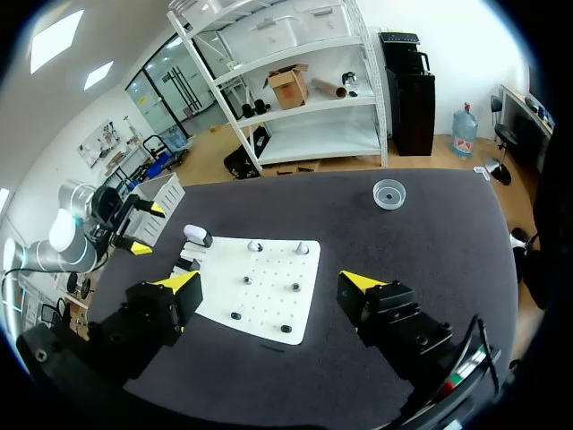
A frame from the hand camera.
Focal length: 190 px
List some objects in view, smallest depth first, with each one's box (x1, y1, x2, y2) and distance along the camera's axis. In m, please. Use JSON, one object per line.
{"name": "white pegboard", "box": [181, 236, 321, 345], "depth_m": 0.268}
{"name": "white plastic basket", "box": [126, 173, 184, 246], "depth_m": 0.507}
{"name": "cardboard box", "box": [263, 64, 308, 110], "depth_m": 1.038}
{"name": "white metal shelf", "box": [237, 87, 376, 128], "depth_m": 1.125}
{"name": "white metal shelf", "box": [259, 124, 381, 165], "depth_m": 1.506}
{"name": "cardboard box", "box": [262, 159, 321, 177], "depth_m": 1.609}

